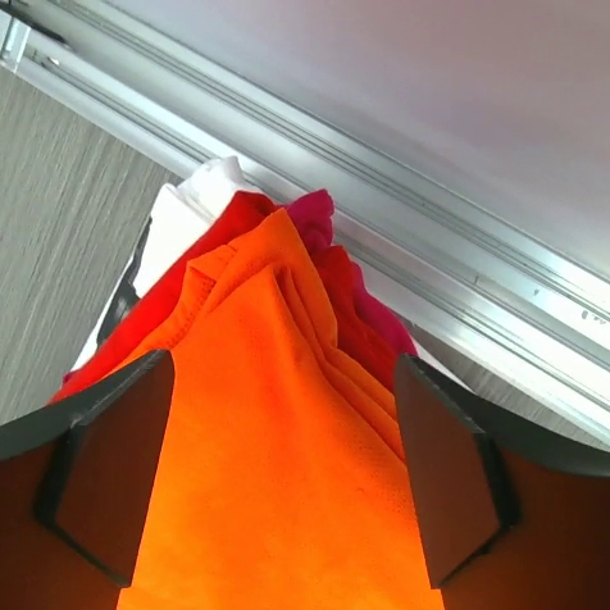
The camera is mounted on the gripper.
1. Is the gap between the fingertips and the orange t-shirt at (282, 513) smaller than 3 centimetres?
no
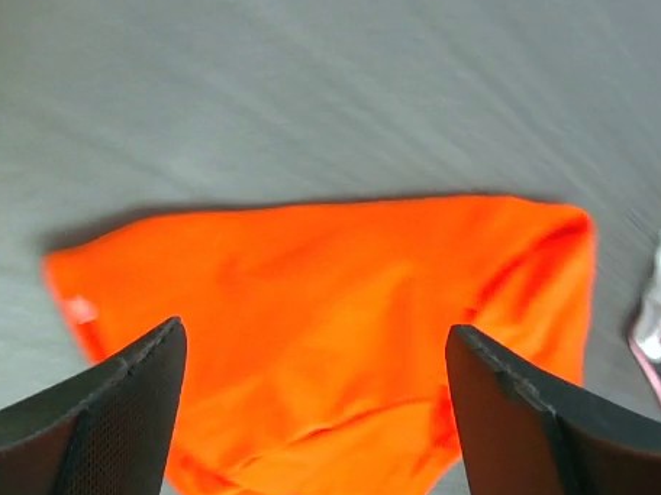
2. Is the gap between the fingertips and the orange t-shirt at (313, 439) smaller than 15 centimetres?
no
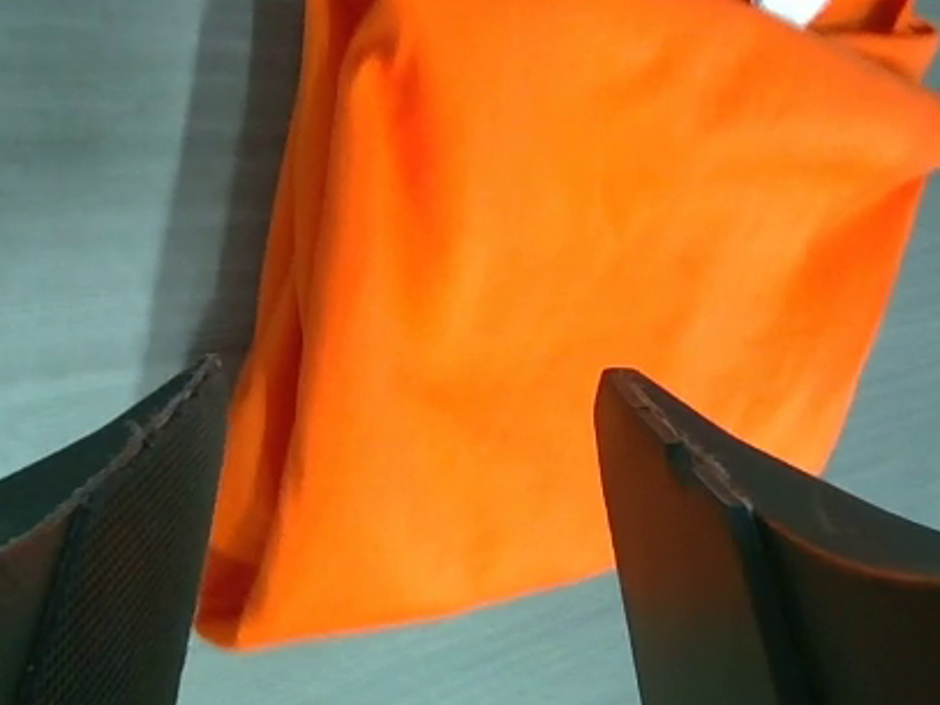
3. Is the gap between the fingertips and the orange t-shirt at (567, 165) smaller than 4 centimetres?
no
